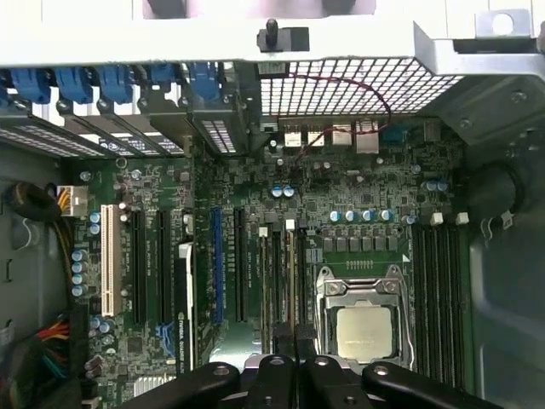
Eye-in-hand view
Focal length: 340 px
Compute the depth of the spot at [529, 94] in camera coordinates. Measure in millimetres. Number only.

160

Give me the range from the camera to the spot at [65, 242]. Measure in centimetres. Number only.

26.3

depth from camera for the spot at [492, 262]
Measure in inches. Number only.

9.9

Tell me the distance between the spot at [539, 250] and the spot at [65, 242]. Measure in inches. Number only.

13.1

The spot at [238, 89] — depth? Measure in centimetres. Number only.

17.0

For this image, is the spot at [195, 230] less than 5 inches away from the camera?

No

